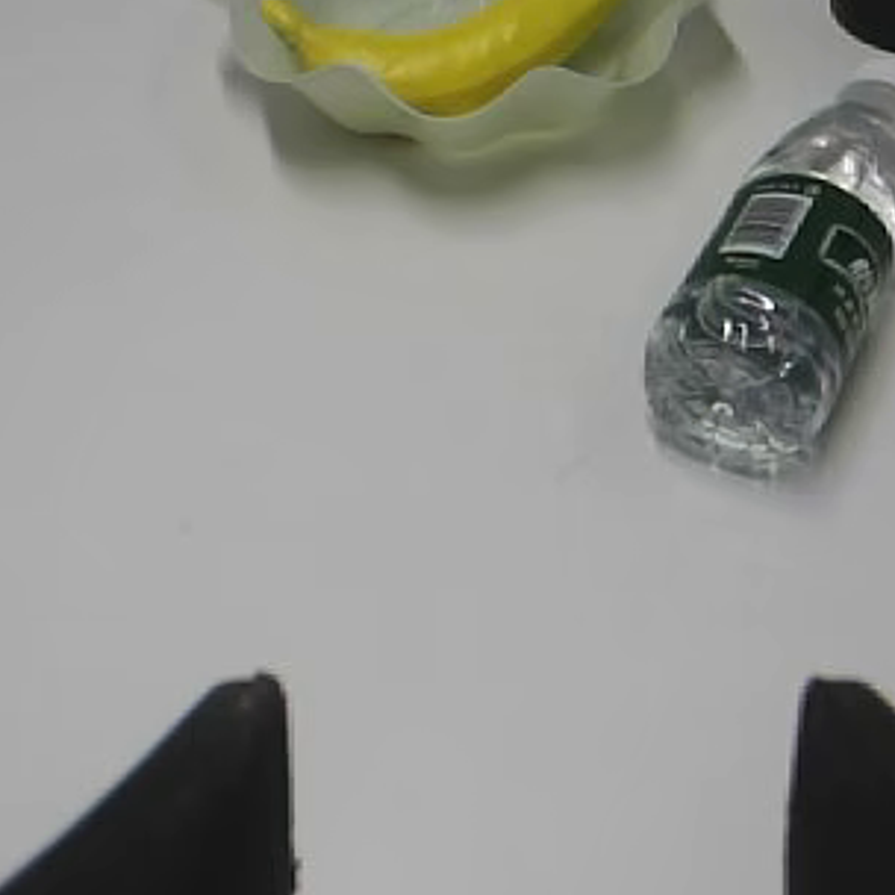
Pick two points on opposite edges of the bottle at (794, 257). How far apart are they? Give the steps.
Physical span ≈ 5.6 cm
Endpoints: (720, 222), (882, 299)
Span in the image = sqrt((882 - 720)^2 + (299 - 222)^2) = 179 px
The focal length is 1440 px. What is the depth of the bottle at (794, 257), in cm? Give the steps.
Distance = focal length * physical span / span in the image = 1440 * 5.6 / 179 = 45.1 cm
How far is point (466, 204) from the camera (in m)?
0.55
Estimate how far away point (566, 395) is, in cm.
47.6
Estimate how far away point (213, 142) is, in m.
0.58
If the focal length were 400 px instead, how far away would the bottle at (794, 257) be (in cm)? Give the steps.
Distance = focal length * physical span / span in the image = 400 * 5.6 / 179 = 12.5 cm
